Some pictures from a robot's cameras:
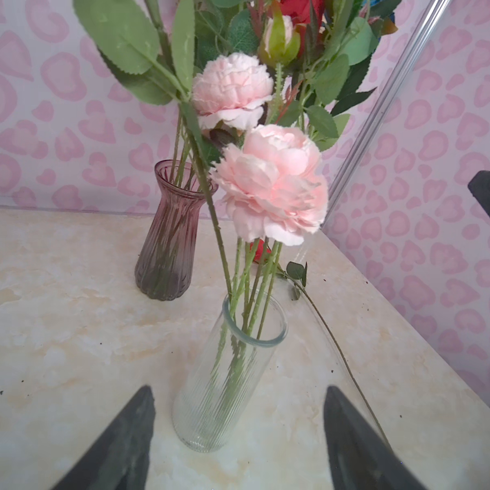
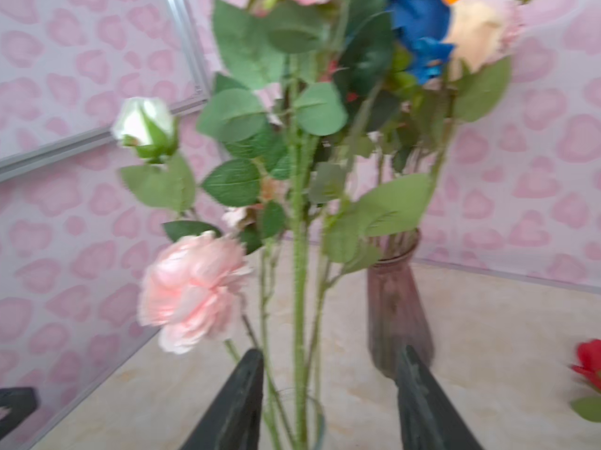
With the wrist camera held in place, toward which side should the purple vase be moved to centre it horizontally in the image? left
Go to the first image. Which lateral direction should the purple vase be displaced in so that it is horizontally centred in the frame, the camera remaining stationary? right
